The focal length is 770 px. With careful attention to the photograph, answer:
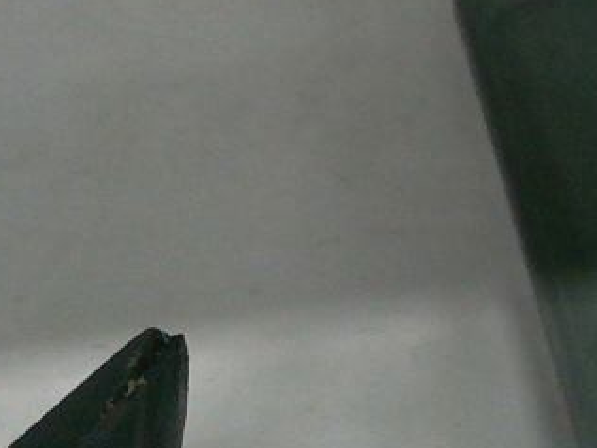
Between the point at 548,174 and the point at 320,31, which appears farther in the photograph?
the point at 320,31

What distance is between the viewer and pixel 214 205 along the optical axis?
0.660 feet

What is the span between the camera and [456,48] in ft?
0.749

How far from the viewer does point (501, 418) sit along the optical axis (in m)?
0.152

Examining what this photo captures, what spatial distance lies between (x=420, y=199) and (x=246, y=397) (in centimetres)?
6.5

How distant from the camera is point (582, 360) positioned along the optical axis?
153 mm

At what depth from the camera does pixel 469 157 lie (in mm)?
198

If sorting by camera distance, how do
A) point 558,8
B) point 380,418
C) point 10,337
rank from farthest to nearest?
point 558,8 > point 10,337 > point 380,418

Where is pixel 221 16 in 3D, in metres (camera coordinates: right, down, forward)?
(-0.025, -0.069, 0.254)

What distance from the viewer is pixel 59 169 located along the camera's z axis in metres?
0.219

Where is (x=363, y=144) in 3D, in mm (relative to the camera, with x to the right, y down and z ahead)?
(18, -22, 206)

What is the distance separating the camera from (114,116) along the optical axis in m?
0.229

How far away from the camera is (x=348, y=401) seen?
0.527 ft

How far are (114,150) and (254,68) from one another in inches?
1.87

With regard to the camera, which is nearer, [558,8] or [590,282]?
[590,282]

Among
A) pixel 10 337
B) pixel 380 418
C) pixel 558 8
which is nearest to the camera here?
pixel 380 418

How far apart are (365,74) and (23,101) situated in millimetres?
102

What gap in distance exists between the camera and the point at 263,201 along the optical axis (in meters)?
0.199

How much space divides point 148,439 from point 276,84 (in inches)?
5.94

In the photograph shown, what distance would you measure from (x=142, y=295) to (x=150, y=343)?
95mm

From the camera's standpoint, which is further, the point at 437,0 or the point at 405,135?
the point at 437,0

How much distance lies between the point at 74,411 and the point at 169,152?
0.456 ft

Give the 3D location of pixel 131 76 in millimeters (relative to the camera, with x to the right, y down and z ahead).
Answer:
(-51, -46, 240)
